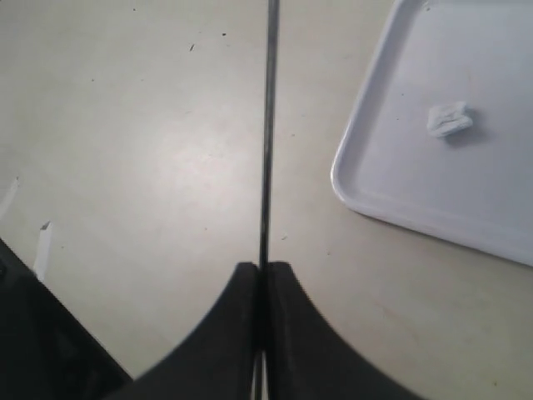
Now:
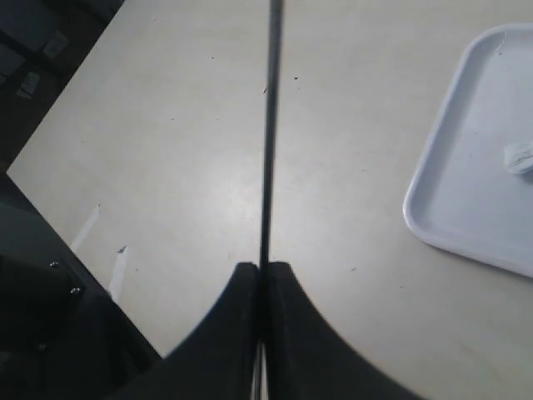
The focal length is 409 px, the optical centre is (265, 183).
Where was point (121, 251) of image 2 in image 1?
[44, 227]
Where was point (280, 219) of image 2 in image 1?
[210, 189]
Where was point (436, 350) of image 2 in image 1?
[361, 315]
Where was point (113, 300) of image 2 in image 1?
[39, 280]
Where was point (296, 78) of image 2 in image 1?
[224, 34]
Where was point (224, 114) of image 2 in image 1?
[149, 74]
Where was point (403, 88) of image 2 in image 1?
[333, 46]
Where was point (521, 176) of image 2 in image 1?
[444, 138]
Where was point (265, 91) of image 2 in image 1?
[192, 49]
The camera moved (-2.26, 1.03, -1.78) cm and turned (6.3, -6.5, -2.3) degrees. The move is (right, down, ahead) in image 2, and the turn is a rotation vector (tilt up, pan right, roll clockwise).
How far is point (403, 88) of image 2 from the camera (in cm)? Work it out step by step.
Match in image 1: (333, 46)
Lens distortion: small
With the camera's turn undone = (333, 46) rotated by (-6.3, 6.5, 2.3) degrees = (384, 95)
Shift in x = 384 - 403 = -19 px
Pixels from centre = 384 - 265 = 119 px
Depth = (focal length * move right - pixels from centre * move ahead) / shift = (409 * (-2.26) - 119 * (-1.78)) / (-19) = (-924.34 - (-211.82)) / (-19) = -712.52 / (-19) = 37.5 cm
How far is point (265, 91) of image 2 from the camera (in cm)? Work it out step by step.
Match in image 1: (192, 49)
Lens distortion: small
With the camera's turn undone = (192, 49) rotated by (-6.3, 6.5, 2.3) degrees = (245, 97)
Shift in x = 245 - 265 = -20 px
Pixels from centre = 245 - 265 = -20 px
Depth = (focal length * move right - pixels from centre * move ahead) / shift = (409 * (-2.26) - (-20) * (-1.78)) / (-20) = (-924.34 - 35.6) / (-20) = -959.94 / (-20) = 48.0 cm
